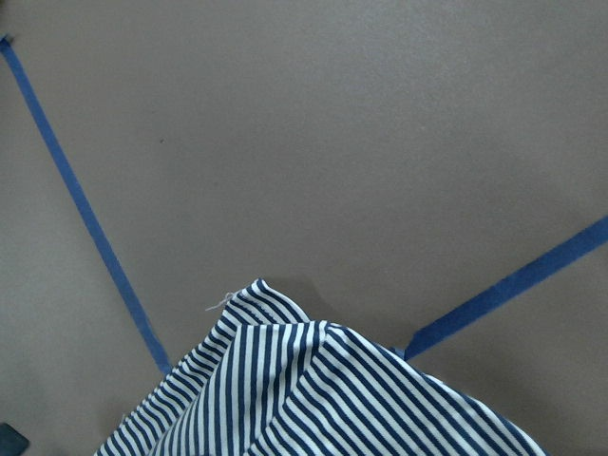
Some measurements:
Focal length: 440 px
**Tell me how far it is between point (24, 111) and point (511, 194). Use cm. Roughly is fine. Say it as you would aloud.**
thirty-four centimetres

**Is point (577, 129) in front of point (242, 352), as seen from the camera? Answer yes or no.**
yes

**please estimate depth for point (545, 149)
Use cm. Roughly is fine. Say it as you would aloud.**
twenty-one centimetres

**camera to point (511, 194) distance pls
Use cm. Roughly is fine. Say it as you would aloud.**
twenty-one centimetres

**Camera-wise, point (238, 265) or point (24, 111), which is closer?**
point (238, 265)

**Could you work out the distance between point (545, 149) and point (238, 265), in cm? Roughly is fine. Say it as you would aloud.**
seventeen centimetres

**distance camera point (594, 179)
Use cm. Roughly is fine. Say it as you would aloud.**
twenty centimetres

